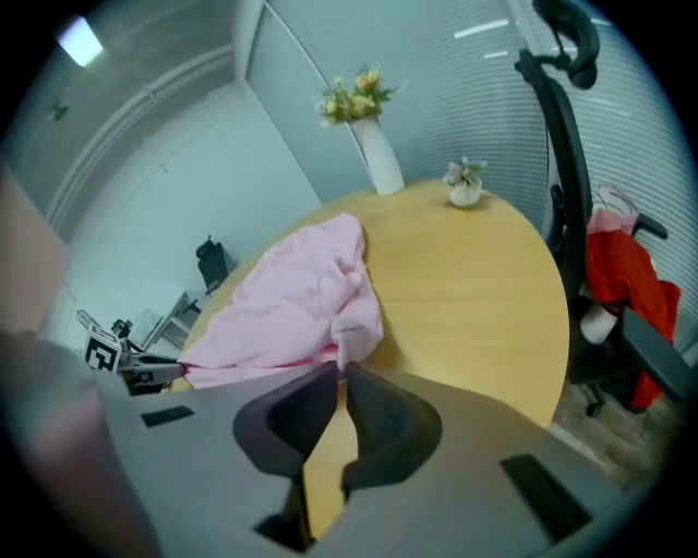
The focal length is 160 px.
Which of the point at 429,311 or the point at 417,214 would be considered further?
the point at 417,214

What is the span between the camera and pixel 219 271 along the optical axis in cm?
153.6

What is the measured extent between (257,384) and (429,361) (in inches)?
5.37

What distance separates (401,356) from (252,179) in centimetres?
226.8

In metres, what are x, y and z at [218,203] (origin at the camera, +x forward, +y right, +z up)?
(1.562, -1.490, 0.931)

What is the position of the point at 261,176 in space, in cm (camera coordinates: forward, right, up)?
(164.2, -99.2, 126.1)

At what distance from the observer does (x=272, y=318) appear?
218 mm

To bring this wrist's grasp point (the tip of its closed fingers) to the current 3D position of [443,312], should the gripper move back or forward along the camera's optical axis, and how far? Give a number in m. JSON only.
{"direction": "forward", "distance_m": 0.050}

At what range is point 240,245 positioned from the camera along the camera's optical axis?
1881 mm

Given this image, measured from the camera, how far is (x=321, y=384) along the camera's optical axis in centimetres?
8.3

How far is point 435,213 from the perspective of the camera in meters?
0.289

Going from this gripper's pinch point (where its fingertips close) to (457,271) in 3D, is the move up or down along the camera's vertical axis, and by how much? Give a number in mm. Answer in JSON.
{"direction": "up", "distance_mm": 65}

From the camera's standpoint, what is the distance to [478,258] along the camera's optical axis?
0.176 m

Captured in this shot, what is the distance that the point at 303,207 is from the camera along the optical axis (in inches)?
78.82

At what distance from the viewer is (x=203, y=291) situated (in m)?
1.822

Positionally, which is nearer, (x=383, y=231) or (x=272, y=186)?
(x=383, y=231)

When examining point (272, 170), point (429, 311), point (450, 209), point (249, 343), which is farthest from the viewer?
point (272, 170)

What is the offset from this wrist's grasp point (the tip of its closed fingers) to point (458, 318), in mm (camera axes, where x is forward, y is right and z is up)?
(37, 121, 16)

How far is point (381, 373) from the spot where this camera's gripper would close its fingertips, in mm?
35

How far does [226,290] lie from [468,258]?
2.322 feet

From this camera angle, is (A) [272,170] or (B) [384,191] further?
(A) [272,170]

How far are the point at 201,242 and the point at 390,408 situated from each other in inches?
96.33

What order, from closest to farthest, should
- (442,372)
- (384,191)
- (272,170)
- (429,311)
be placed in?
(442,372)
(429,311)
(384,191)
(272,170)

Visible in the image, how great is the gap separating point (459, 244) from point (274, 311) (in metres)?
0.288

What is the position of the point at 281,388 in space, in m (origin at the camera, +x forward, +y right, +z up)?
(0.065, -0.029, -0.049)

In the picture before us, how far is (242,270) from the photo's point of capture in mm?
614

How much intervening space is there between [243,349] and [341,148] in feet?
4.768
